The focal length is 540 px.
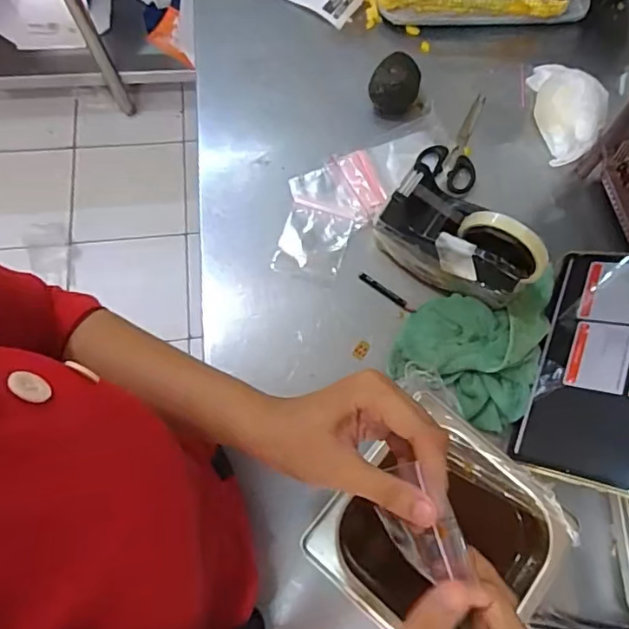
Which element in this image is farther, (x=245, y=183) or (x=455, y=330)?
(x=245, y=183)

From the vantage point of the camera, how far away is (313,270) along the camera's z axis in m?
0.597

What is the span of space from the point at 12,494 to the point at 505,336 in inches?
17.14

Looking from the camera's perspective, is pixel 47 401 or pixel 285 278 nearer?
pixel 47 401

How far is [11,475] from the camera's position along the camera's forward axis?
0.751 feet

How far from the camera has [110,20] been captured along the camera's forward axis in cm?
157.8

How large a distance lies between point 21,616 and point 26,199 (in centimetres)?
165.5

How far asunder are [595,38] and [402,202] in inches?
19.30

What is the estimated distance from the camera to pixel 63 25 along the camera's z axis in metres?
1.594

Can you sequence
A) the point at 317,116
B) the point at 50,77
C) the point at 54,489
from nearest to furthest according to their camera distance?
1. the point at 54,489
2. the point at 317,116
3. the point at 50,77

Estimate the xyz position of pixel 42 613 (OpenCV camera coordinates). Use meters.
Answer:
(-0.098, 0.110, 0.220)

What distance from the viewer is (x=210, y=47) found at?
70.0cm

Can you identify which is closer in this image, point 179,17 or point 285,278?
point 285,278

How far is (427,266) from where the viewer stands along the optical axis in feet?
1.822

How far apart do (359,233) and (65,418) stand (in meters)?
0.402

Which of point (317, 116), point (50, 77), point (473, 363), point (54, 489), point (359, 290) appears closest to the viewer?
point (54, 489)

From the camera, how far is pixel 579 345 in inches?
20.85

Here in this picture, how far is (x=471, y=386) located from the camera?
537mm

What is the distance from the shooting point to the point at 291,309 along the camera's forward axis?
588 millimetres

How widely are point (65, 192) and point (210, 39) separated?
110.8 cm

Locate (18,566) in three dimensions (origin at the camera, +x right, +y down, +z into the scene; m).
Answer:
(-0.107, 0.092, 0.220)

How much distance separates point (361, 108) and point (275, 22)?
176 mm

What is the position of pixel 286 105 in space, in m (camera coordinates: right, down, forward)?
(-0.030, -0.261, 0.664)
